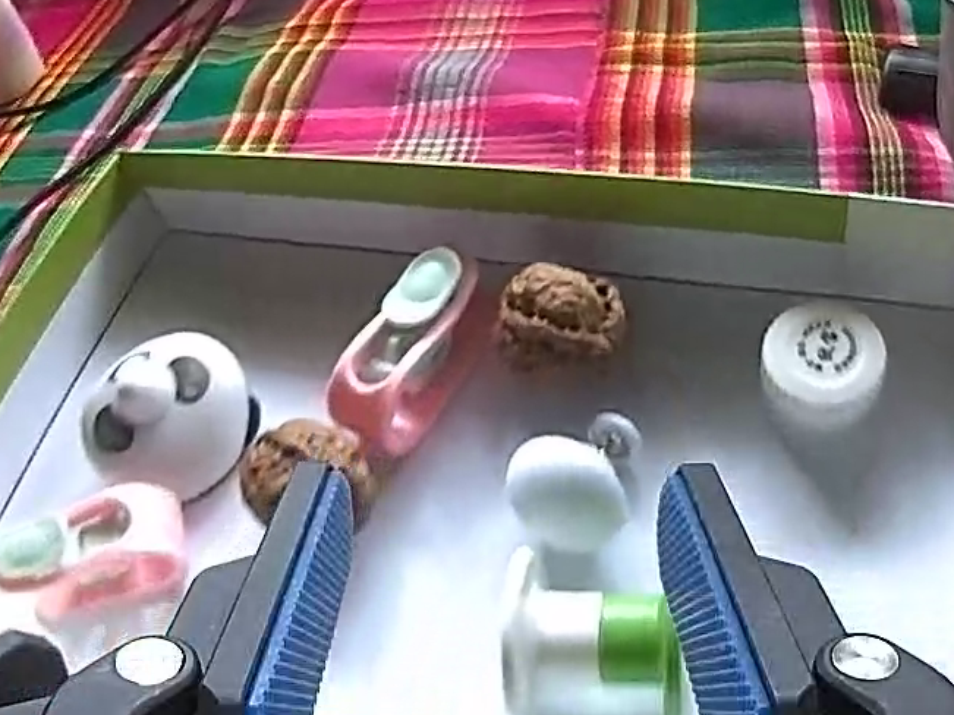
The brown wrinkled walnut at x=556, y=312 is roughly 2.7 centimetres across.
